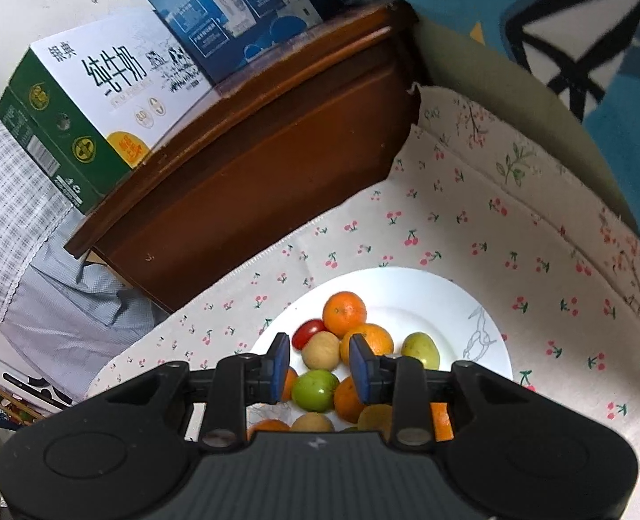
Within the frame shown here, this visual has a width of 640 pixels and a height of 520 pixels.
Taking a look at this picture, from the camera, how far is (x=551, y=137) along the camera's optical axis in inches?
5.32

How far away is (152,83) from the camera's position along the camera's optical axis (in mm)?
356

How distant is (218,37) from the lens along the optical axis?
0.421 meters

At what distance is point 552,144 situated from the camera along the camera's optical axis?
0.454ft

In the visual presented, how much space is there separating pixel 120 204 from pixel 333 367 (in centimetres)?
28.5

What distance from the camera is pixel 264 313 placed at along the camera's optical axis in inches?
12.11

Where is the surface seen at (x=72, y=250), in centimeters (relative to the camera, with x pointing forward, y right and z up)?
(35.1, -33.2, 1.3)

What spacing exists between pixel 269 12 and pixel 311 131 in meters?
0.249

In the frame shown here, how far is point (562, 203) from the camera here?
14.5cm

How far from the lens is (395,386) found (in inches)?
3.13

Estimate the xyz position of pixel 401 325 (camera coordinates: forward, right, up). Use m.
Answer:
(0.219, 0.056, -0.045)

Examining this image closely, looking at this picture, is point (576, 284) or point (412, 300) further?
point (412, 300)

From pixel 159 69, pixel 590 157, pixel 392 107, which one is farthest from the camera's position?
pixel 159 69

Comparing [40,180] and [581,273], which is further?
[40,180]

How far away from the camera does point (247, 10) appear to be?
374 mm

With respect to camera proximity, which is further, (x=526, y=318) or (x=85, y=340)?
(x=85, y=340)

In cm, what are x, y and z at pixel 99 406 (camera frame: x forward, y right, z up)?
(5.7, -5.0, -3.3)

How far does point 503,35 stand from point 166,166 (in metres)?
0.304

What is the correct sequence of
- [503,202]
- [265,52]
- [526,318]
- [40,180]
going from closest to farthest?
[526,318] < [503,202] < [265,52] < [40,180]

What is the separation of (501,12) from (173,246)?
0.399m

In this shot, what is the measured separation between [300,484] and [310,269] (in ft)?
0.883

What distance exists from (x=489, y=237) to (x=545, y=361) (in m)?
0.103

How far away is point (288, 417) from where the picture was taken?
21.8 cm
